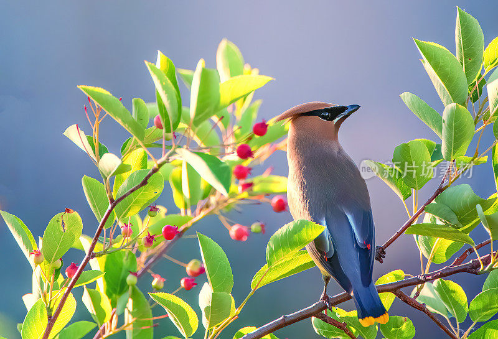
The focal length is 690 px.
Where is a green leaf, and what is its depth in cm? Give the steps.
Position in the image: (469, 44)
Endpoints: (464, 10), (473, 80)
Span in pixels = sqrt((473 - 464)^2 + (80 - 10)^2) = 71 px
Real span: about 4.5 cm
Depth = focal length * real span / span in pixels = 690 * 4.5 / 71 = 43.7 cm
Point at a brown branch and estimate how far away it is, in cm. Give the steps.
Position in the image: (410, 221)
Endpoints: (375, 259), (450, 163)
Span in pixels = sqrt((450 - 375)^2 + (259 - 163)^2) = 122 px
Real span: about 7.8 cm
Depth = focal length * real span / span in pixels = 690 * 7.8 / 122 = 44.1 cm
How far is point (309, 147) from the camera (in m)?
0.50
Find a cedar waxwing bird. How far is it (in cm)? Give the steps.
Position in the image: (333, 203)
Endpoints: (304, 104), (367, 324)
Span in pixels = sqrt((367 - 304)^2 + (324 - 104)^2) = 229 px
Real span: about 15.5 cm
Depth = focal length * real span / span in pixels = 690 * 15.5 / 229 = 46.7 cm
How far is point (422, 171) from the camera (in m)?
0.45
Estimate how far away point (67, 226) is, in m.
0.39
